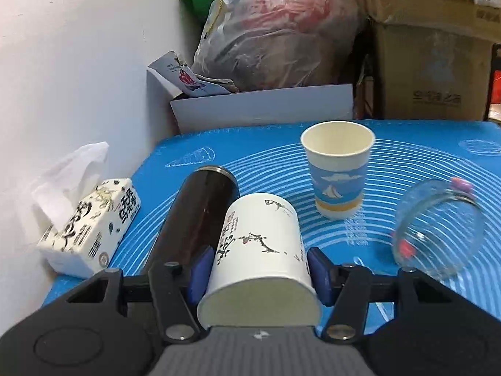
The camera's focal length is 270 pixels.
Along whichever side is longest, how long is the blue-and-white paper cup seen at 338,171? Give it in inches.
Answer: About 3.9 inches.
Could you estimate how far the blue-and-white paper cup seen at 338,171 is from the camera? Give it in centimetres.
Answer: Maybe 24.0 centimetres.
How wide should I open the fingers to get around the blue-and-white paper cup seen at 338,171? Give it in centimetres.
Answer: Just about 5.7 centimetres.
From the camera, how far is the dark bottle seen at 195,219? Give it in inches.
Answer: 9.1 inches, roughly.
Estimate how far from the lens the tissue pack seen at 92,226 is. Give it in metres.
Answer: Roughly 0.256 metres.
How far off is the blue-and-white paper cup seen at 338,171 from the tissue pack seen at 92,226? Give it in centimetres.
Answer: That's roughly 26.1 centimetres.
